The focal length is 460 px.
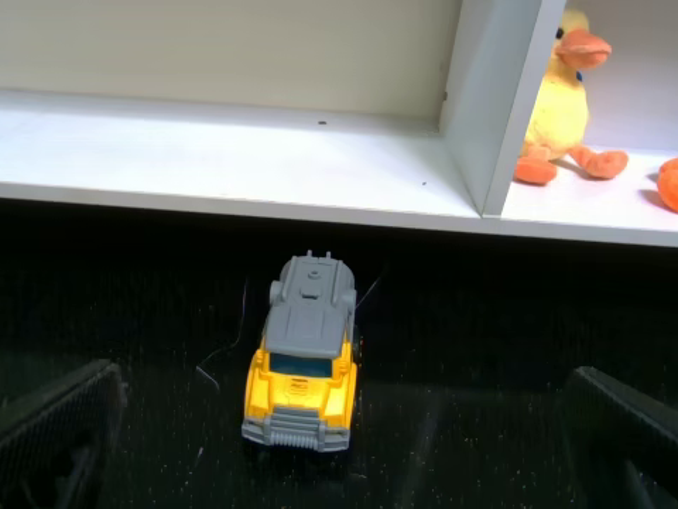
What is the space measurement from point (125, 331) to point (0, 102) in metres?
0.277

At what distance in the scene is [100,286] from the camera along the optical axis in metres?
0.353

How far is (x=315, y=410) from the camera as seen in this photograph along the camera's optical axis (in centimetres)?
22.8

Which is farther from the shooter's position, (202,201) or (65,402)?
(202,201)

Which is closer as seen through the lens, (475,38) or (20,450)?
(20,450)

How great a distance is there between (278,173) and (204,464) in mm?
196

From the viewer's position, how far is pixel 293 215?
0.990 ft

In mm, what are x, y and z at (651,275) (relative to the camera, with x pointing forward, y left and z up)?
(435, -288, -19)

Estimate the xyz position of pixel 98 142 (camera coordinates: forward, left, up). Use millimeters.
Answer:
(354, 192, 90)

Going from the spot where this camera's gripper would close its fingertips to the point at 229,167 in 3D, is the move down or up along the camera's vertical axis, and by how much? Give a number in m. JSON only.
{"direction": "up", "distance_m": 0.100}

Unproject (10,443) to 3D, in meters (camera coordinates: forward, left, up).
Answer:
(0.061, 0.046, -0.026)

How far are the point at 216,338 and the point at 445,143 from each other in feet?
0.811

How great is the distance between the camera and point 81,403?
7.9cm

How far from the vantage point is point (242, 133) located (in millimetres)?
387

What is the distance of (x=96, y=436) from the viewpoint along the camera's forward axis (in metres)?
0.091

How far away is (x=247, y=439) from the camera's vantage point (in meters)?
0.255

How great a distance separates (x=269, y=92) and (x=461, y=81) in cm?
17.9

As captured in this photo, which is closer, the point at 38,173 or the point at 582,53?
the point at 38,173

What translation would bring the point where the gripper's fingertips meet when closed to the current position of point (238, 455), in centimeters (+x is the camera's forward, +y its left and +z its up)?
(15.0, 5.0, -7.4)

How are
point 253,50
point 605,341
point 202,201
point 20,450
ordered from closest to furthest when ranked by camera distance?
point 20,450
point 202,201
point 605,341
point 253,50

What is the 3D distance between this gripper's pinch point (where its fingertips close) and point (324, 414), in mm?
140

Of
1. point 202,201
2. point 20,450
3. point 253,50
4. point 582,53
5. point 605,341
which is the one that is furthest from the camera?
point 253,50

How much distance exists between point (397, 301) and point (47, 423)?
315mm

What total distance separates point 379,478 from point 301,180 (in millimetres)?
196

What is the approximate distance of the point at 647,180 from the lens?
36.1cm

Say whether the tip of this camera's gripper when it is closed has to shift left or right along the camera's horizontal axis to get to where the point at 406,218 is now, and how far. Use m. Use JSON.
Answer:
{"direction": "right", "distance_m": 0.048}

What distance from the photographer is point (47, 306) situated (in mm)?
329
